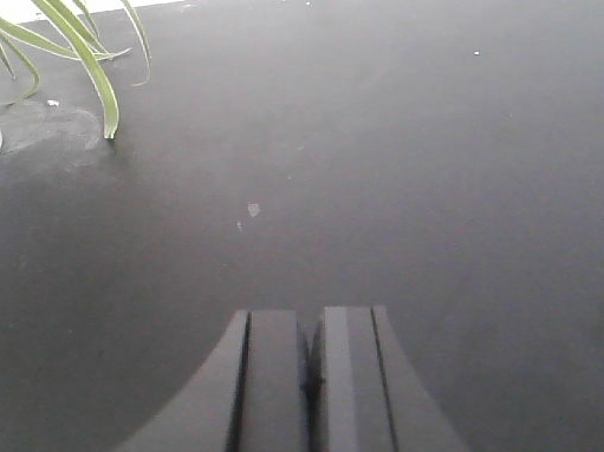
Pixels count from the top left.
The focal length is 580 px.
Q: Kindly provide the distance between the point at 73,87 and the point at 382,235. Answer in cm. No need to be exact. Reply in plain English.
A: Between the point at 73,87 and the point at 382,235, the distance is 38 cm.
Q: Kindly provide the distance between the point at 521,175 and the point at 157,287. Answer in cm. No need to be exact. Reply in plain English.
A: Between the point at 521,175 and the point at 157,287, the distance is 23 cm.
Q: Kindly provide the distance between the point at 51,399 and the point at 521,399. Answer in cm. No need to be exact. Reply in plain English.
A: Between the point at 51,399 and the point at 521,399, the distance is 21 cm.
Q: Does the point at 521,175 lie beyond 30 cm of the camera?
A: Yes.
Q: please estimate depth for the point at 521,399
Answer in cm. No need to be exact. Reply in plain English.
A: The camera sees the point at 521,399 at a depth of 24 cm.
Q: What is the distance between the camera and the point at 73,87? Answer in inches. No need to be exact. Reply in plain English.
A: The estimated depth of the point at 73,87 from the camera is 22 in.
